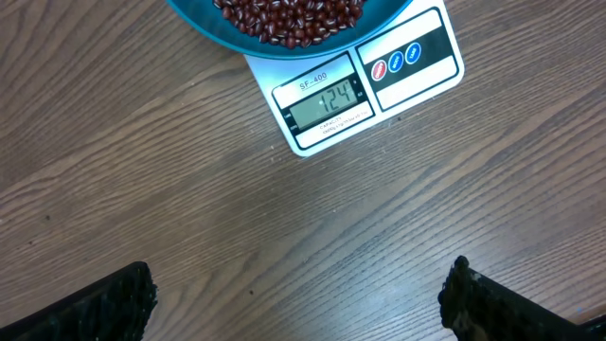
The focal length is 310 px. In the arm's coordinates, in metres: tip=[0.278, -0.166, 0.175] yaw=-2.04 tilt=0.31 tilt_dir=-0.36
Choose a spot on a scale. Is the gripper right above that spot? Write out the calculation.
Scale: pixel (335, 93)
Where the gripper would land: (310, 179)
Gap right in the image ≈ 0.020 m
Gap up in the image ≈ 0.074 m
Image right, in the arm's axes = (cos(yaw), sin(yaw)) = (cos(-2.04), sin(-2.04)) = (-0.452, -0.892)
Image up, in the arm's axes = (-sin(yaw), cos(yaw)) = (0.892, -0.452)
Move = gap right · image right + gap up · image up = 0.020 · (-0.452, -0.892) + 0.074 · (0.892, -0.452) = (0.057, -0.051) m
New position = tip + move = (0.278, -0.166) + (0.057, -0.051) = (0.335, -0.217) m
Length of the move = √(0.057² + (-0.051)²) = 0.076 m
Lined up (within 0.02 m)? 0.076 ≥ 0.02, so no
